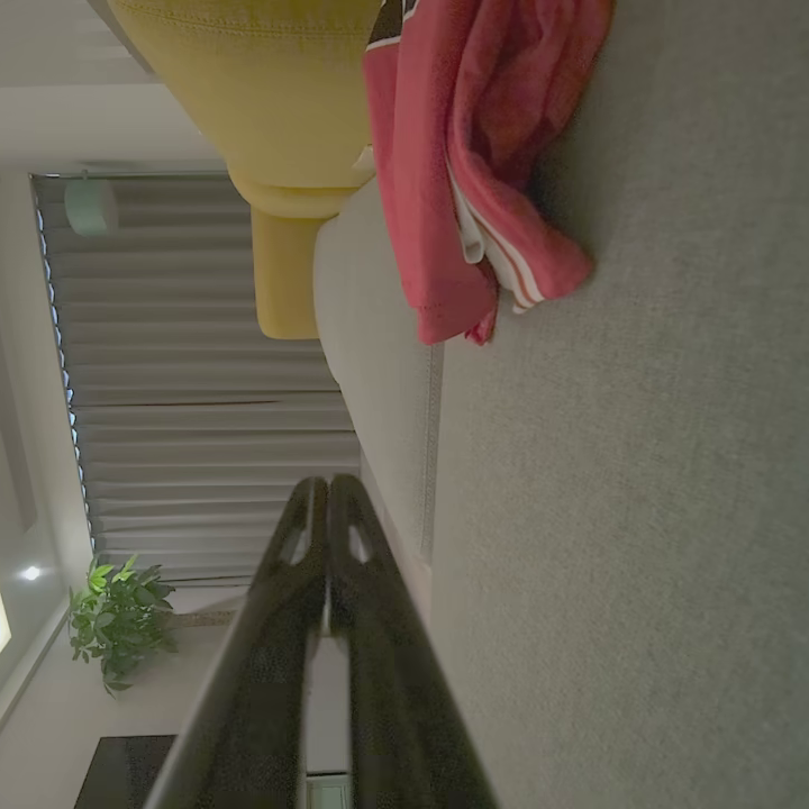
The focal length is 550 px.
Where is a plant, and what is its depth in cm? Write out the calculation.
Pixel: (120, 610)
Edges: (89, 577), (150, 655)
Span in pixels = √((150 − 89)² + (655 − 577)²) = 99 px
True span ≈ 66.1 cm
Depth = focal length × true span ÷ span in pixels = 550 × 66.1 ÷ 99 = 367.2 cm
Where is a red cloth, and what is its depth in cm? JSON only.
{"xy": [474, 63], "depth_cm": 19.1}
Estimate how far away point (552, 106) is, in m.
0.200
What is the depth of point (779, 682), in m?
0.133
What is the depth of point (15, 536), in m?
3.555
